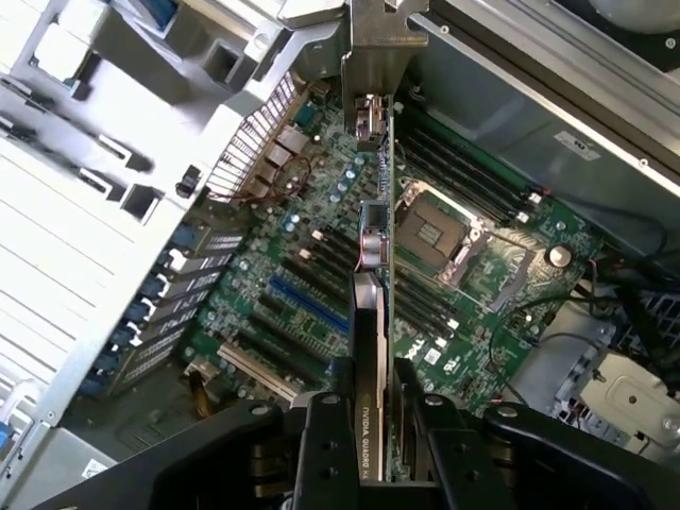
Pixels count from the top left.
(1) From this vantage point, how far off is pixel (17, 465), in centimeters?
Solution: approximately 25.6 cm
(2) Let me know the depth of the gpu. Report lengths in centimeters.
Solution: approximately 14.6 cm
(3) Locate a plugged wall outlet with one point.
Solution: This image doesn't seem to have a plugged wall outlet in it.
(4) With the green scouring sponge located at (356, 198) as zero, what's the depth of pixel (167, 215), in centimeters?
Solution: No green scouring sponge in view, so I can't say.
(5) Give a pixel on the motherboard, and its distance along the optical axis in centimeters.
Solution: (318, 266), 39.5 cm
(6) Checking: how far is pixel (156, 21) from my camera right now, in centimeters?
Solution: approximately 36.3 cm
